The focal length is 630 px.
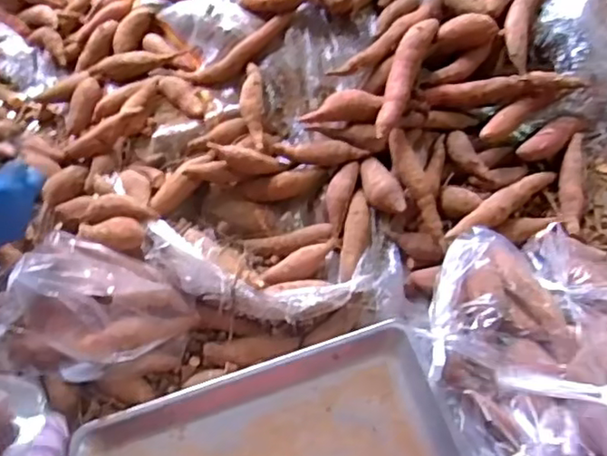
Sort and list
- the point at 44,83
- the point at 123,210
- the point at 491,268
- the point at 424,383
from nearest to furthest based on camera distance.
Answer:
the point at 424,383 < the point at 491,268 < the point at 123,210 < the point at 44,83

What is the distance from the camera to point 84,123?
85.9 centimetres

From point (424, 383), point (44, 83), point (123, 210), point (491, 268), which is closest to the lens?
point (424, 383)

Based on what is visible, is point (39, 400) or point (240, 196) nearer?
point (39, 400)

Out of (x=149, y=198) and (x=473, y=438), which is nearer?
(x=473, y=438)

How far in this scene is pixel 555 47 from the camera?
79.9 cm

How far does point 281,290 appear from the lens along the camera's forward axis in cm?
68.5

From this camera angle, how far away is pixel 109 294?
0.599m

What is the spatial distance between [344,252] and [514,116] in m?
0.272

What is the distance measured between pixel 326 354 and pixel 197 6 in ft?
1.741

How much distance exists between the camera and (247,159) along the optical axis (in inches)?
29.24

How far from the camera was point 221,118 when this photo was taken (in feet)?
2.670

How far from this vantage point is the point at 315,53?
818 millimetres

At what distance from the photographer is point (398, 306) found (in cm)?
73.1

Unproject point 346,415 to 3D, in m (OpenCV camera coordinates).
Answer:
(0.040, 0.175, 0.586)

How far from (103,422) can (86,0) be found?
2.146ft

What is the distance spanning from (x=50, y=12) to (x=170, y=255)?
0.489 metres

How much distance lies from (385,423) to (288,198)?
300mm

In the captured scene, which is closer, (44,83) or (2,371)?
(2,371)

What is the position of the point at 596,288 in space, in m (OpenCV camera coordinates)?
(0.307, 0.064, 0.660)

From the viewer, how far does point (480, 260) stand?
2.124 feet

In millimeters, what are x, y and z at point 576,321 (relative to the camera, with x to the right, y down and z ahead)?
(282, 96, 650)

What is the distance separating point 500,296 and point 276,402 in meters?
0.252
